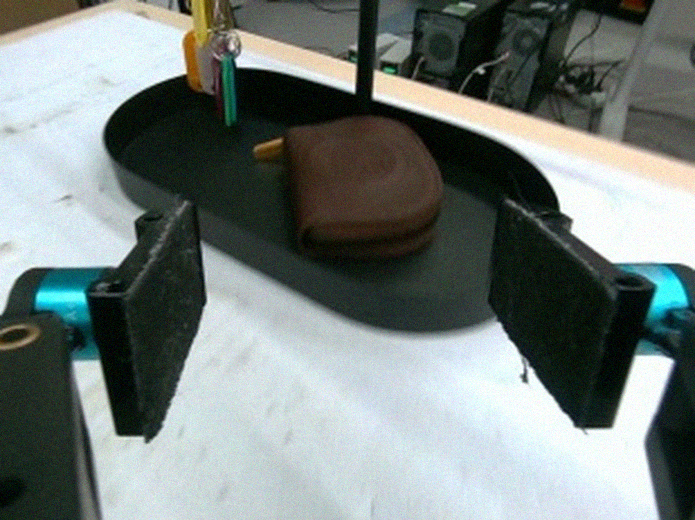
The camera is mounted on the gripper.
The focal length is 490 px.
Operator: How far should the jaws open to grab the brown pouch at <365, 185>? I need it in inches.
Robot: 3.2
